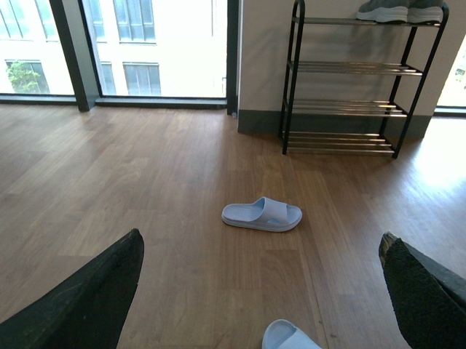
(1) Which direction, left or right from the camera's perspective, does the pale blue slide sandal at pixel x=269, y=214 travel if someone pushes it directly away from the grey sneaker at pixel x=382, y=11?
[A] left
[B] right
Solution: A
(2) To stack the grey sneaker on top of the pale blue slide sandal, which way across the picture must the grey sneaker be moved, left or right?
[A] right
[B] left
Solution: B
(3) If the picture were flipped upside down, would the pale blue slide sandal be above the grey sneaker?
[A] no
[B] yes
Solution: B
